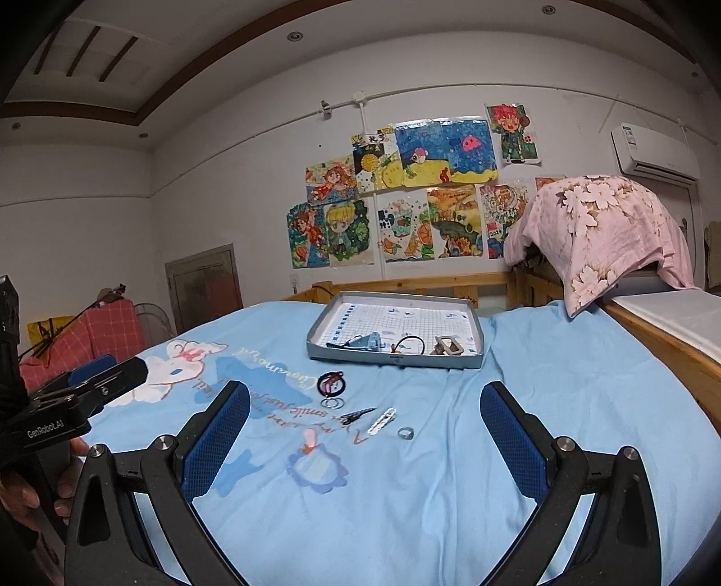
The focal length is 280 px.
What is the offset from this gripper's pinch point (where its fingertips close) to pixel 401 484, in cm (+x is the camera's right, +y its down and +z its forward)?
(3.9, 14.9, 11.2)

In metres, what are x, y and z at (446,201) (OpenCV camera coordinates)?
(0.424, -0.518, 1.284)

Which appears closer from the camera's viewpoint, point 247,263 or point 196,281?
point 247,263

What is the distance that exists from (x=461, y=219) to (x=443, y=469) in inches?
49.74

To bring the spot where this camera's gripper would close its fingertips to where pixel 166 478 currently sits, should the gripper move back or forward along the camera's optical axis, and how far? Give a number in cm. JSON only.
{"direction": "back", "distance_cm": 8.1}

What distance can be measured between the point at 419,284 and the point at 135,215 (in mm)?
2608

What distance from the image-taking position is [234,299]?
1838mm

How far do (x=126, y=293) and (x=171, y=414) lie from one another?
2.370 meters

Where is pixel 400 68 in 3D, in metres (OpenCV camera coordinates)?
(0.221, -1.360, 1.155)

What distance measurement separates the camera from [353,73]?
4.058 ft

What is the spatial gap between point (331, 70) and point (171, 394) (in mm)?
1850

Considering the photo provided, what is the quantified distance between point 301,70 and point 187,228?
1492mm

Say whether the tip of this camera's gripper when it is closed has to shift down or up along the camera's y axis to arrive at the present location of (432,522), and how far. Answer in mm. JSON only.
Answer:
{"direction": "down", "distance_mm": 157}

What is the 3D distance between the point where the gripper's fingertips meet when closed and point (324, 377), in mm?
380

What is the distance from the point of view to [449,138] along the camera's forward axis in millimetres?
1196

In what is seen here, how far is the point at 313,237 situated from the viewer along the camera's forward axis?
1.544 m

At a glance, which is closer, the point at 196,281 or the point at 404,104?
the point at 404,104

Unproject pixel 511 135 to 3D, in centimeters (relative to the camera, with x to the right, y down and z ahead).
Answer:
(77.2, -87.5, 108.8)

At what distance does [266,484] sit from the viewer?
212 mm

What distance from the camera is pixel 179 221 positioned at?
188.6 centimetres

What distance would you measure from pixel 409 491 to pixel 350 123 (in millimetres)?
1640

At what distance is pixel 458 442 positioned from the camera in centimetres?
28.6

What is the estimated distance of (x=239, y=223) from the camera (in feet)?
5.539

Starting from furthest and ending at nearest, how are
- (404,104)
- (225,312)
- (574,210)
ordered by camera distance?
1. (225,312)
2. (404,104)
3. (574,210)

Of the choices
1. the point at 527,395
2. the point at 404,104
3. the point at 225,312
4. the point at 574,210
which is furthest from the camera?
the point at 225,312

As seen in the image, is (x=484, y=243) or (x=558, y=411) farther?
(x=484, y=243)

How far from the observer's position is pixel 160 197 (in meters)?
1.937
